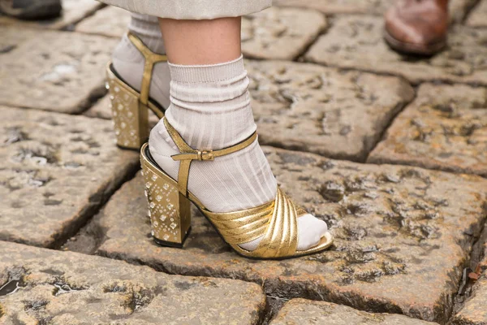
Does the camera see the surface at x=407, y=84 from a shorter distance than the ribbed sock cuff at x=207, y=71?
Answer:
Nope
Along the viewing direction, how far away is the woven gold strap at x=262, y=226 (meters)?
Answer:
1.140 m
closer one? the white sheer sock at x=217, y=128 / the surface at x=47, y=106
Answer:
The white sheer sock at x=217, y=128
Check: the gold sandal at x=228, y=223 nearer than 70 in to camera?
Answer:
Yep
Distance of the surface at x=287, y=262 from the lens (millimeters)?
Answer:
1148 mm
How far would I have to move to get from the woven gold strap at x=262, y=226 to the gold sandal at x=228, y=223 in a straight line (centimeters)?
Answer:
4.0 cm
